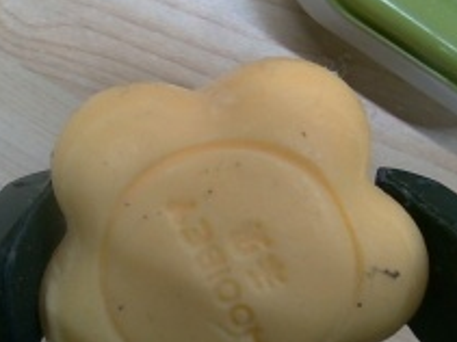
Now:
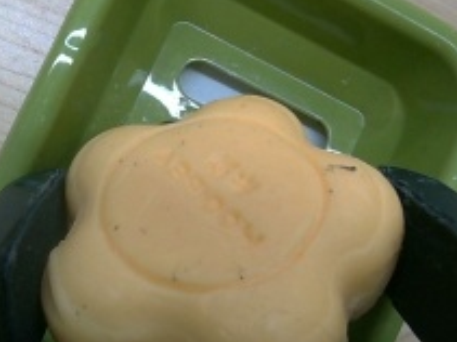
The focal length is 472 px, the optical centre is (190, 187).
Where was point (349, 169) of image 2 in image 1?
moved
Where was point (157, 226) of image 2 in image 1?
moved
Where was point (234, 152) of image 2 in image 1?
moved
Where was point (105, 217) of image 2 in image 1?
moved
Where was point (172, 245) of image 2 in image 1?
moved
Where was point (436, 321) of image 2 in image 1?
on the gripper
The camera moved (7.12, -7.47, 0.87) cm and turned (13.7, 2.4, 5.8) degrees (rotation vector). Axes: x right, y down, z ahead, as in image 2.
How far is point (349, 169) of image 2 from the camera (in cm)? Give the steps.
Match in image 1: it moved, so can't triangulate
Depth by eye ≈ 7.5 cm
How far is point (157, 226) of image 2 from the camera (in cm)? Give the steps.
Match in image 1: it moved, so can't triangulate
Depth by eye ≈ 7.1 cm
